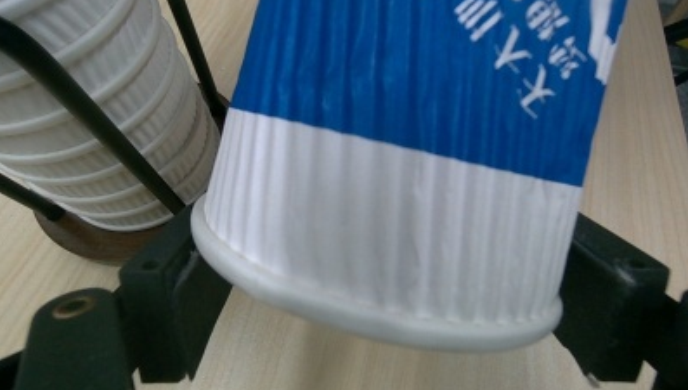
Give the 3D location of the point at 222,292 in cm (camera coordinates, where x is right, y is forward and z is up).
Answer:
(-2.8, 8.6, -2.2)

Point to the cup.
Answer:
(402,156)

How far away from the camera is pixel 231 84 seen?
0.229 meters

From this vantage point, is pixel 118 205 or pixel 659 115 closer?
pixel 118 205

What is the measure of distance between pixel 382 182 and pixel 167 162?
0.123 metres

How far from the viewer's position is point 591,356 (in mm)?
67

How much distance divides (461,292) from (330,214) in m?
0.021

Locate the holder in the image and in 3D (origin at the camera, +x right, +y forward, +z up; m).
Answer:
(99, 120), at (-0.069, 0.104, 0.021)

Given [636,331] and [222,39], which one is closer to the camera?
[636,331]

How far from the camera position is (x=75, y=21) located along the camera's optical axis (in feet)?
0.300

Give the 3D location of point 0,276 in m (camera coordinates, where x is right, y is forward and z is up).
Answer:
(-0.159, 0.170, -0.038)

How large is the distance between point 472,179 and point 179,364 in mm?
60

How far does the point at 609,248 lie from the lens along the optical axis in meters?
0.066

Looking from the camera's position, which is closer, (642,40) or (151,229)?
(151,229)

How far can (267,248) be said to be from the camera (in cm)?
5.5

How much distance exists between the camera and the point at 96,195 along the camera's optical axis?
0.140 m

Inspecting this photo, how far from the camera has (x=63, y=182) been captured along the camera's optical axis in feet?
0.422

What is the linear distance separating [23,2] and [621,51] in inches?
12.63

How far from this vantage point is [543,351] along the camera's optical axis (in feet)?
0.539
